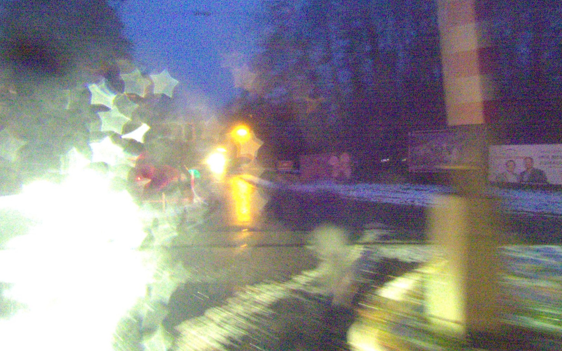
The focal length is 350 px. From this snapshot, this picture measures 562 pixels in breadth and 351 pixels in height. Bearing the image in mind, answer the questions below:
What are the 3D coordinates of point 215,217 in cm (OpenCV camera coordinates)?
(-195, 121, 1042)

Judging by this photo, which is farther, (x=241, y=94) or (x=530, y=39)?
(x=241, y=94)

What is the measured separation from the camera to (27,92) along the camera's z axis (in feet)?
67.4

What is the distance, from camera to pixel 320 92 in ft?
137

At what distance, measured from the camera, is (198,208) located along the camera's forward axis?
11.8 m

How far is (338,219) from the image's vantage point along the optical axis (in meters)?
9.69

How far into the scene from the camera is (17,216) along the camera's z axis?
11194 millimetres

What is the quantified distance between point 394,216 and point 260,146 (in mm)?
41056

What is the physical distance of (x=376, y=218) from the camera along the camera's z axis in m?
9.79

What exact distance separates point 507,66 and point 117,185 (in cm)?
1208

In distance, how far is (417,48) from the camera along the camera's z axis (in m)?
2.94

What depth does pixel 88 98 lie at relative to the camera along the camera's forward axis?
24.2 m

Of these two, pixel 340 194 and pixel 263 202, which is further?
pixel 340 194

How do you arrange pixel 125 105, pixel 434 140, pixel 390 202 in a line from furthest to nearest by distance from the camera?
pixel 125 105
pixel 434 140
pixel 390 202

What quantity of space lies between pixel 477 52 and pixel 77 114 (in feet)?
85.8

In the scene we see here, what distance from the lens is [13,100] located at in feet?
39.8

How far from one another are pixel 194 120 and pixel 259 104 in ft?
152

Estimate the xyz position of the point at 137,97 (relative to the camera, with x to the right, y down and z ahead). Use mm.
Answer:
(-10830, -5688, 26173)

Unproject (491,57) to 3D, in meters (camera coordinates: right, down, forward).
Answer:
(1.55, -0.84, 2.62)

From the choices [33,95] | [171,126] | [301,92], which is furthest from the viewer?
[171,126]

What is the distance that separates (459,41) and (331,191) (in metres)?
15.0

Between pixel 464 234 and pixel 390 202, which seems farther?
pixel 464 234

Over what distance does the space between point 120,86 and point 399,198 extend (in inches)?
917
